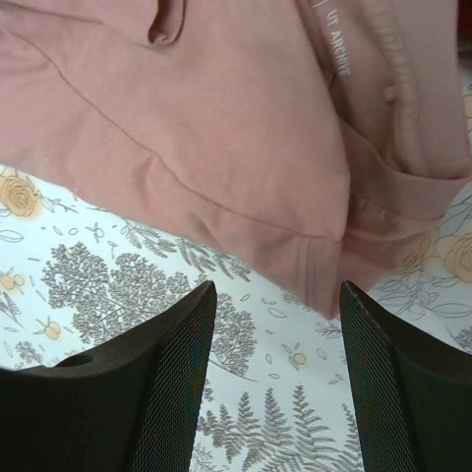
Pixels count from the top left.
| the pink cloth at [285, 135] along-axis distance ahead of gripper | 0.062 metres. |
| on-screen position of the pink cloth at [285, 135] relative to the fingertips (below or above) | Above. |
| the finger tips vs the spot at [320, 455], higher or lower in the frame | Higher. |
